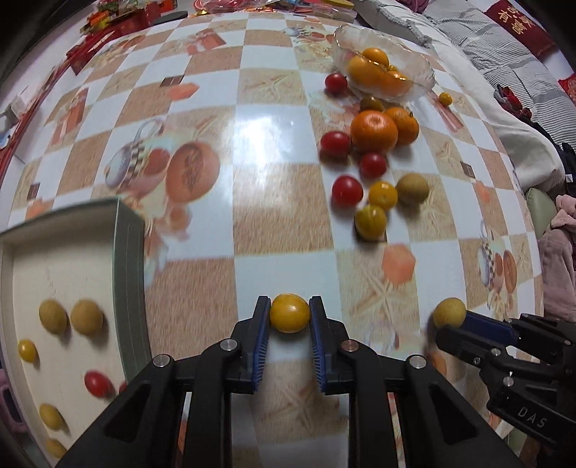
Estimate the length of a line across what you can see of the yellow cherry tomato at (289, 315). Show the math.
Actual size ≈ 2.2 cm
Endpoints: (289, 293), (289, 333)
Apparent size = 333 - 293 = 40 px
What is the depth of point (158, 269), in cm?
12.4
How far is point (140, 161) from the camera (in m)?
0.138
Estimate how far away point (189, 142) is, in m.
0.147
